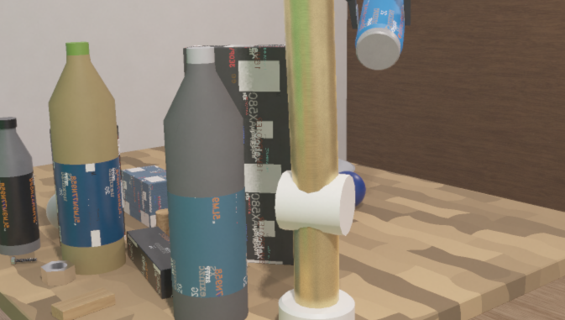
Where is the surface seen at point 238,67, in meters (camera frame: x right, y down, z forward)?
(-0.059, -0.122, 0.930)

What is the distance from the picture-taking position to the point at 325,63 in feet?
2.26

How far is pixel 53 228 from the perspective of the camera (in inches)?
45.28

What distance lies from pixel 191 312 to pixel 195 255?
6.8 cm

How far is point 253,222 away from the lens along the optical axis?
3.197 ft

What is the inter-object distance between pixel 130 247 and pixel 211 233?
10.95 inches

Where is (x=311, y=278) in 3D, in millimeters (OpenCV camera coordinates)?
(31, 126, 751)

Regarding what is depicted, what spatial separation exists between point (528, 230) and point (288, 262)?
0.40 metres

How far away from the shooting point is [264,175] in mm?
956

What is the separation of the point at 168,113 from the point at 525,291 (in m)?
0.53

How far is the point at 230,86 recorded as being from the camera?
93.8cm

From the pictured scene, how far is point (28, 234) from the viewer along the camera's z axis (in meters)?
1.03

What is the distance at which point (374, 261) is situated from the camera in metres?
0.99

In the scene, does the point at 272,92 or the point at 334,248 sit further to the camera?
the point at 272,92

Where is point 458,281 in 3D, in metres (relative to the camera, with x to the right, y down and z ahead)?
(0.227, 0.157, 0.916)

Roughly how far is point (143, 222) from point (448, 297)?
534 millimetres

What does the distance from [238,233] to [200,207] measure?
0.183ft

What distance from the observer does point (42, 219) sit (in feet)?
3.94

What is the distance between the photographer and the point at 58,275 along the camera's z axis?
91.2cm
